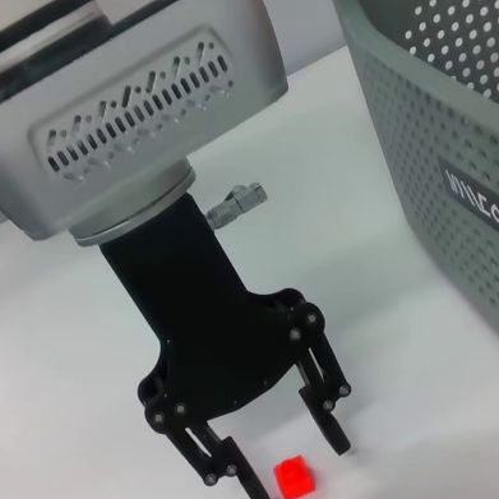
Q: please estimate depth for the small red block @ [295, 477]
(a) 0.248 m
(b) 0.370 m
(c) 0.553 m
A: b
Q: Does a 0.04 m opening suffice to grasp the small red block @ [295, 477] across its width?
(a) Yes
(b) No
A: a
